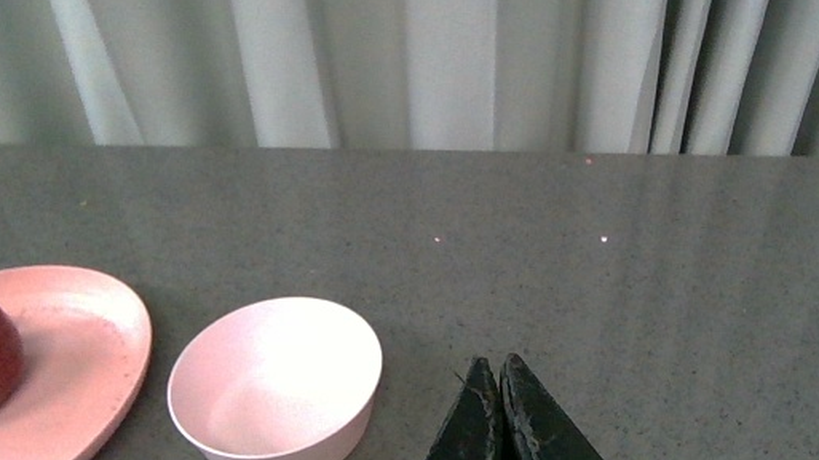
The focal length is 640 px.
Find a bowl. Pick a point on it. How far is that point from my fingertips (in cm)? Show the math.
Where the fingertips would meet: pixel (495, 374), depth ≈ 10.0 cm
Bowl: pixel (273, 387), depth ≈ 40.8 cm
Forward = object depth - fingertip depth = 40.8 - 10.0 = 30.8 cm
Right of the fingertips ≈ -11.9 cm
Down from the fingertips ≈ 7.8 cm
Distance = √(forward² + right² + down²) = √(30.8² + (-11.9)² + 7.8²) = 33.9 cm
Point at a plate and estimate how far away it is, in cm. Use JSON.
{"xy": [85, 326], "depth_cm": 45.4}
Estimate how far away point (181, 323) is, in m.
0.466
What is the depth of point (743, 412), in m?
0.394
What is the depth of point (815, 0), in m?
0.578
